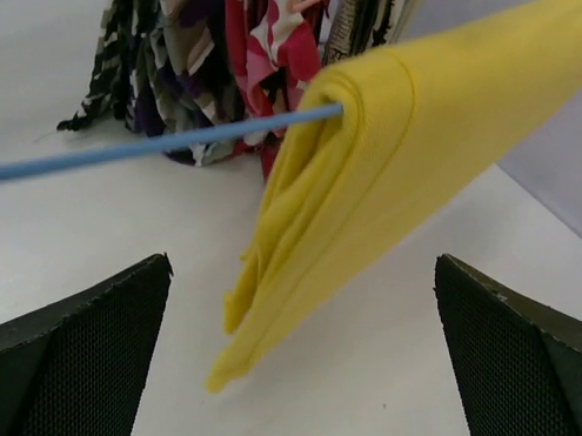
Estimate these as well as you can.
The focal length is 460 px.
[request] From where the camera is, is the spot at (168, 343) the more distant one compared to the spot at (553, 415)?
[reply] yes
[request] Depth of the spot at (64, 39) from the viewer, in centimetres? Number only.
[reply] 58.3
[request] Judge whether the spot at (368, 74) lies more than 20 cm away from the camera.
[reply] no
